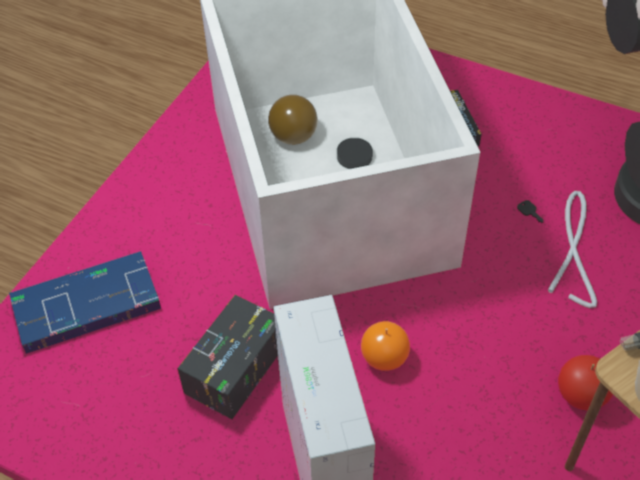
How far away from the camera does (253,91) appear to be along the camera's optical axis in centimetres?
143.2

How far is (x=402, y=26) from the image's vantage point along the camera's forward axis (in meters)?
1.254

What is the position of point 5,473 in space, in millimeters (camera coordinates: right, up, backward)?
(-368, -273, -1117)

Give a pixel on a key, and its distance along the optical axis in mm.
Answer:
(529, 210), 1322 mm

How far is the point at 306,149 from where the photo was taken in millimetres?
1402

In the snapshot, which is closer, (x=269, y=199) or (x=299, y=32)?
(x=269, y=199)

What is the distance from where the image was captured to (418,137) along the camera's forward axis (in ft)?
4.231

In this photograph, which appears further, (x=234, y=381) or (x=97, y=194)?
(x=97, y=194)

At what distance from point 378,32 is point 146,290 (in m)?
0.503

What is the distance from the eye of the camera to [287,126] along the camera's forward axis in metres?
1.357

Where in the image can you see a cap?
(354, 153)

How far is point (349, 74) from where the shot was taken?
1.455 metres

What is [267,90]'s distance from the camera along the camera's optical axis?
1438 millimetres

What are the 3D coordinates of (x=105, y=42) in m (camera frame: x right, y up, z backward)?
(-0.630, 0.580, -2.805)

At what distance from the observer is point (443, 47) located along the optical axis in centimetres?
276.7

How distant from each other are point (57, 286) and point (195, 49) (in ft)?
5.463

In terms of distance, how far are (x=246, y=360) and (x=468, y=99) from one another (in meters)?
0.592

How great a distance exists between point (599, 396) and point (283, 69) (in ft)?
2.299

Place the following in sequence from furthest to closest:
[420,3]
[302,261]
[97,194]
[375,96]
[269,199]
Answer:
1. [420,3]
2. [375,96]
3. [97,194]
4. [302,261]
5. [269,199]
